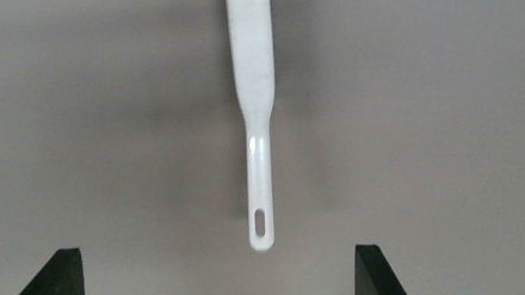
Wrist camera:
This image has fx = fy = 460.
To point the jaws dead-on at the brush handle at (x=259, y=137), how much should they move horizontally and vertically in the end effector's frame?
23 mm to the right, then 29 mm down
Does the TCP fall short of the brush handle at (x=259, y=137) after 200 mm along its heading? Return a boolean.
true
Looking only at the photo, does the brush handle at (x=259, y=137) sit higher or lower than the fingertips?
higher
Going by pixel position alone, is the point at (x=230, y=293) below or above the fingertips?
below
